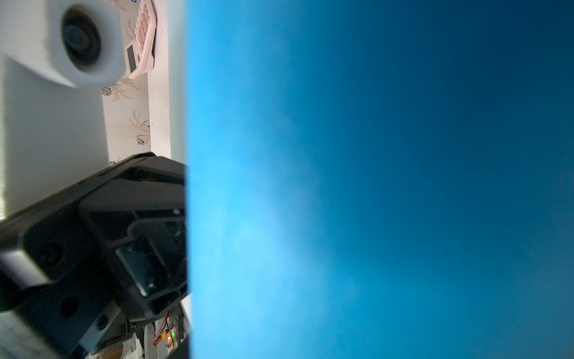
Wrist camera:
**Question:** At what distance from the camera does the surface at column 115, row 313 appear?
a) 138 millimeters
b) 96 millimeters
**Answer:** b) 96 millimeters

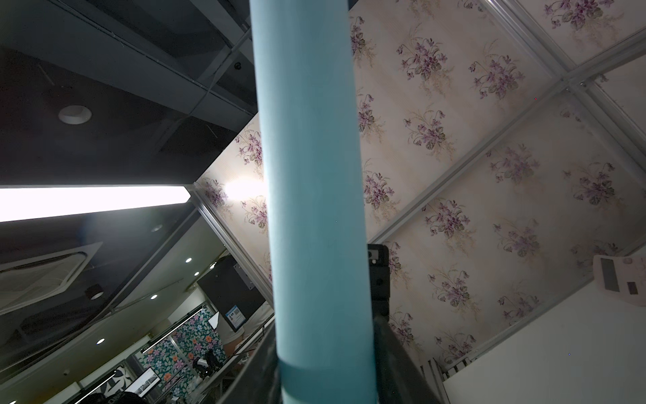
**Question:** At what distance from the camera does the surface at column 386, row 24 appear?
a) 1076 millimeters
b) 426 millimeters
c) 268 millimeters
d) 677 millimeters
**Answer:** d) 677 millimeters

